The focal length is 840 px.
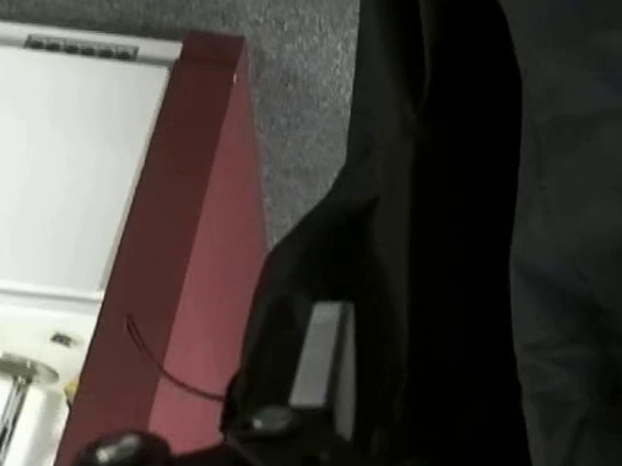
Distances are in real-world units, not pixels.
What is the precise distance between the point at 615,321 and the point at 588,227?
1.39 inches

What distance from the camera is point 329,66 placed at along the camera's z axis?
2438 mm

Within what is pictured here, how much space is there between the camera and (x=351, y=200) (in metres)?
0.56

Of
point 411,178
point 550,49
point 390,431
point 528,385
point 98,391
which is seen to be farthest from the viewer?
point 98,391

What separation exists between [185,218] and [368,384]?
1.65 metres

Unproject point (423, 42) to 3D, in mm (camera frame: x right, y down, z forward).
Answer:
(72, -120, 522)

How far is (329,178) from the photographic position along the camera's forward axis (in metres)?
2.94

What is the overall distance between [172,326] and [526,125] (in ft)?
5.39

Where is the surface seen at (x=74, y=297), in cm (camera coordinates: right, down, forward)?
(-52.6, 14.6, 198.2)

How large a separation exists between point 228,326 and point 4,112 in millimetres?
874

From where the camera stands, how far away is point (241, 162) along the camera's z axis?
255.5cm

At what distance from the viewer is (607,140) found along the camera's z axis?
29.5cm

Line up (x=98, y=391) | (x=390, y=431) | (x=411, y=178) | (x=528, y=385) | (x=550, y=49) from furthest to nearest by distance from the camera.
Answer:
1. (x=98, y=391)
2. (x=411, y=178)
3. (x=390, y=431)
4. (x=550, y=49)
5. (x=528, y=385)

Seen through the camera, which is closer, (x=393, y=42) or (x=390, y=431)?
(x=390, y=431)

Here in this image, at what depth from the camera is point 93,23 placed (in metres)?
2.44

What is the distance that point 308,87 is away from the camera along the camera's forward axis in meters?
2.54

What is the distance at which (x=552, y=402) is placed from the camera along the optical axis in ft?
0.91

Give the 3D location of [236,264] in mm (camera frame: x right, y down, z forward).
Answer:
(-223, 97, 2647)

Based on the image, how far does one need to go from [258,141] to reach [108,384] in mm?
1172

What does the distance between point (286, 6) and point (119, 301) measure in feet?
2.93

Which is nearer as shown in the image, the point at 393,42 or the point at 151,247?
the point at 393,42

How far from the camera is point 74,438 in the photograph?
5.906 feet

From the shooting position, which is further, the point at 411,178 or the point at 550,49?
the point at 411,178
